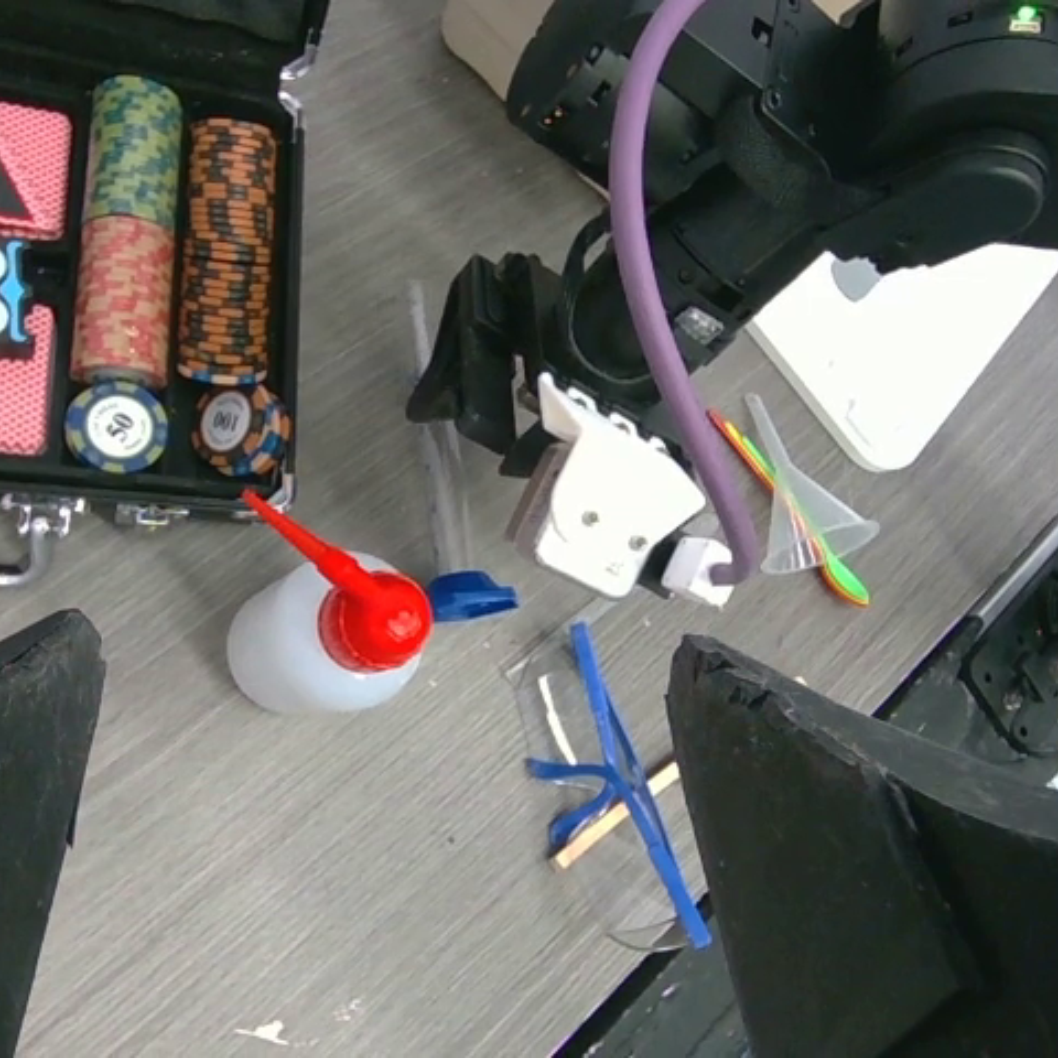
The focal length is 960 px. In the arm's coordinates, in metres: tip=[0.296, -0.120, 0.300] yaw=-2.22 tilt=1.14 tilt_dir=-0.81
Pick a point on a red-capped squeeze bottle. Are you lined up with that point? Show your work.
Red-capped squeeze bottle: pixel (296, 651)
Spot straight below the gripper: (179, 720)
Error right in the picture ~ 0.027 m
Error up in the picture ~ 0.021 m
Picture right, in the arm's axes = (cos(yaw), sin(yaw)) = (cos(-2.22), sin(-2.22)) = (-0.605, -0.797)
Picture up, in the arm's axes = (-sin(yaw), cos(yaw)) = (0.797, -0.605)
Move = error right * picture right + error up * picture up = 0.027 * (-0.605, -0.797) + 0.021 * (0.797, -0.605) = (0.000, -0.034) m
New position = tip + move = (0.296, -0.120) + (0.000, -0.034) = (0.296, -0.154) m
Distance to move = sqrt(0.000**2 + (-0.034)**2) = 0.034 m
Lined up (within 0.02 m)? 0.034 >= 0.02, so no
